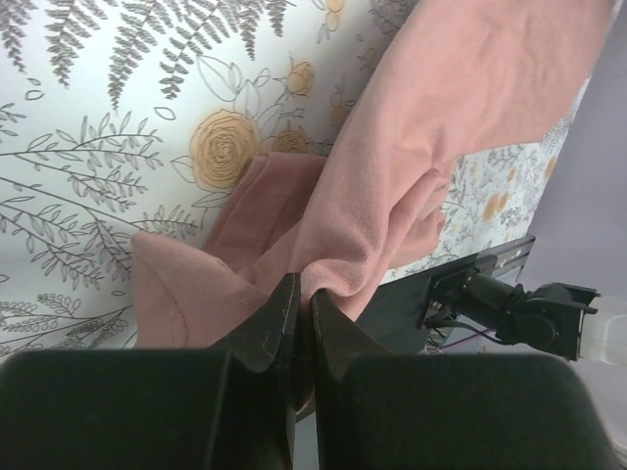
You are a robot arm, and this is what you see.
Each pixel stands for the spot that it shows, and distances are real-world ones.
distance from the point at <375, 317> to the point at <502, 295> is roughly 191mm
distance from the point at <526, 32> to the point at <189, 284> is roughly 296mm
distance from the point at <433, 204> to the point at <306, 176> is roughly 122mm
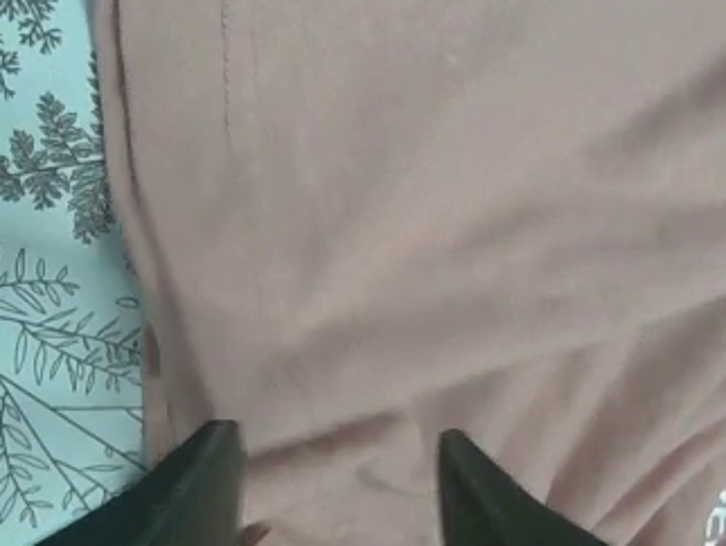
distance from the point at <404, 21> to the point at <195, 213> is roughly 60mm
distance from the point at <429, 366> to the point at <623, 341> is roughly 75mm
distance from the point at <677, 359> to the point at <366, 195> is roughly 148mm
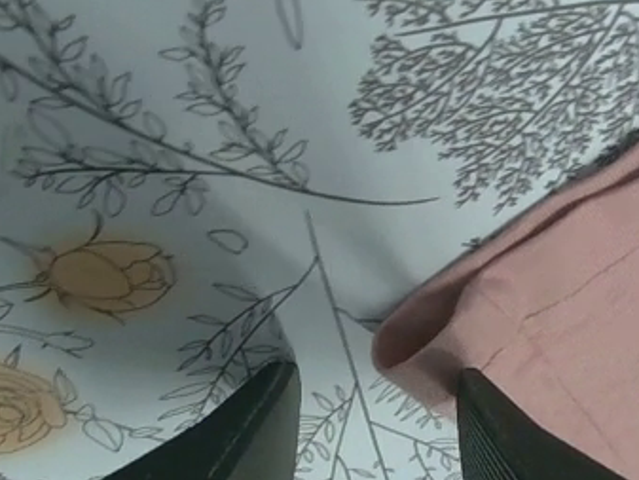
distance from the point at <342, 207> to the point at <537, 80> is roughly 37mm
distance from the point at <164, 63> to the point at <6, 308> is roughly 50mm
distance from the point at <101, 321> to the point at <512, 463> is roughly 74mm
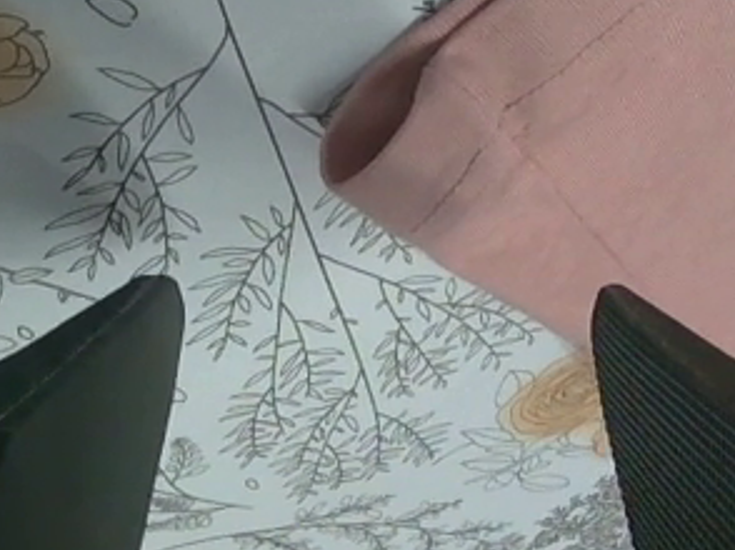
distance from the point at <566, 328> to the point at <313, 263> is roughly 63mm
distance from the point at <656, 548> to the point at <221, 451> is roughly 122mm
distance from the point at <366, 91> to the point at <263, 126> is roughly 17mm
